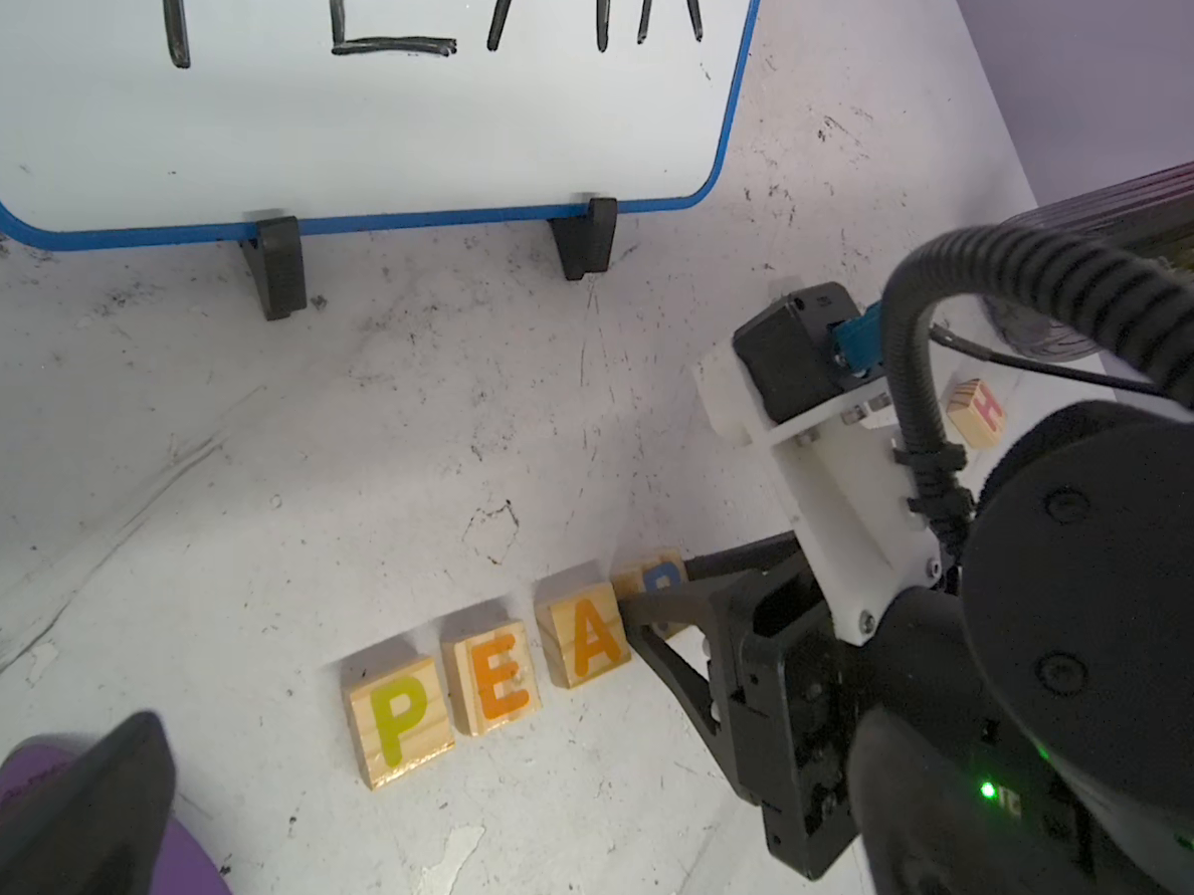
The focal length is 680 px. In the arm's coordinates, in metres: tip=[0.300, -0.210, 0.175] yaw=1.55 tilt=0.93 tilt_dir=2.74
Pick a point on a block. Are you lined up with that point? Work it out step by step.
Block: pixel (399, 710)
Going straight down, the gripper lands at: (313, 691)
Error right in the picture ≈ 0.026 m
Error up in the picture ≈ -0.005 m
Picture right, in the arm's axes = (cos(yaw), sin(yaw)) = (cos(1.55), sin(1.55)) = (0.021, 1.000)
Picture up, in the arm's axes = (-sin(yaw), cos(yaw)) = (-1.000, 0.021)
Move = error right × picture right + error up × picture up = 0.026 × (0.021, 1.000) + (-0.005) × (-1.000, 0.021) = (0.006, 0.026) m
New position = tip + move = (0.300, -0.210) + (0.006, 0.026) = (0.306, -0.184) m
Length of the move = √(0.006² + 0.026²) = 0.027 m
Lined up (within 0.02 m)? 0.027 ≥ 0.02, so no
